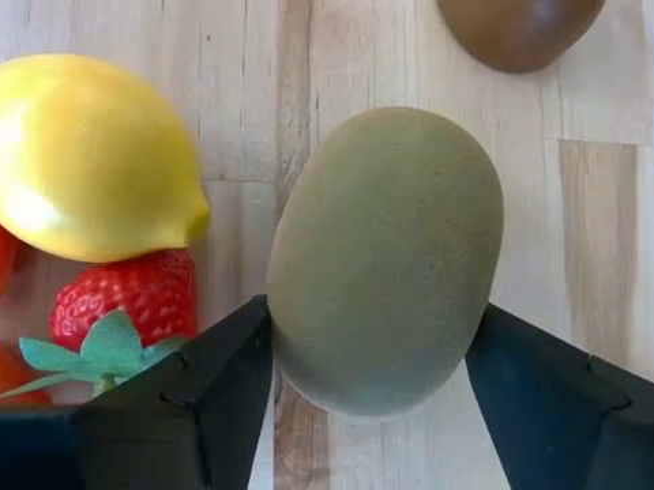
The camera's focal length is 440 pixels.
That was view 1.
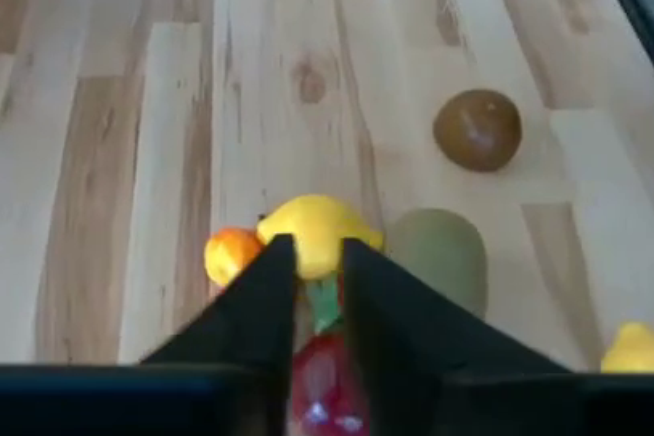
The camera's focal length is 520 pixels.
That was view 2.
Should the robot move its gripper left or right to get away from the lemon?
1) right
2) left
2

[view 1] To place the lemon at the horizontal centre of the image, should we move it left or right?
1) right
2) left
1

